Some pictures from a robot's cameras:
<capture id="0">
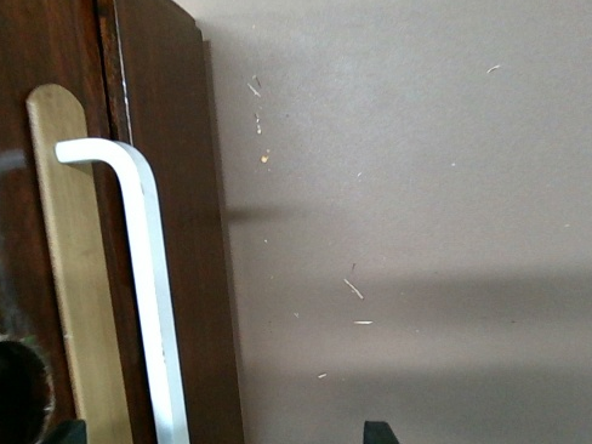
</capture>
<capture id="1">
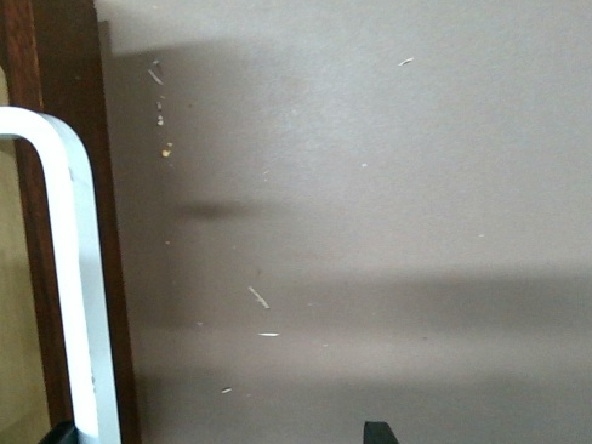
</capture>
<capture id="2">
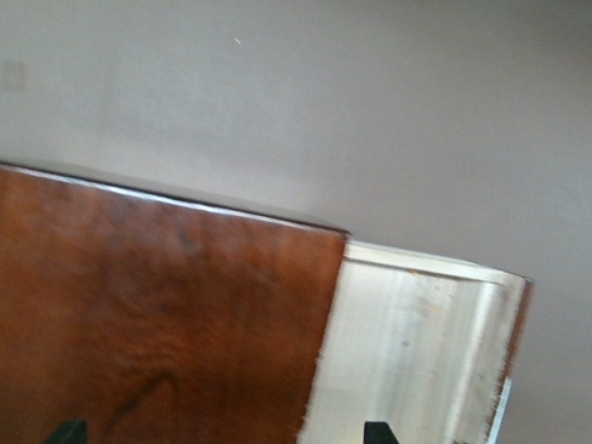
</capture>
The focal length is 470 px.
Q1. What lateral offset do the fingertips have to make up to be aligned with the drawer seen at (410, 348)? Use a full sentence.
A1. In the left-right direction, the drawer seen at (410, 348) is displaced from the claw by 5.8 inches to the right.

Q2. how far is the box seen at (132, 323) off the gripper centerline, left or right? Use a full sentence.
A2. To line the gripper up with the box seen at (132, 323), it needs to move 2.7 inches to the left.

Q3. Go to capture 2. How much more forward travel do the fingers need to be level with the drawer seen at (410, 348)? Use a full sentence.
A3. Only counting the approach direction, the drawer seen at (410, 348) is forward of the fingertip plane by 9.9 inches.

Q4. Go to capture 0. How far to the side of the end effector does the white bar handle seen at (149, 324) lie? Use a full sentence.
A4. Centering the tool tip on the white bar handle seen at (149, 324) calls for a sideways translation of 1.1 inches to the left.

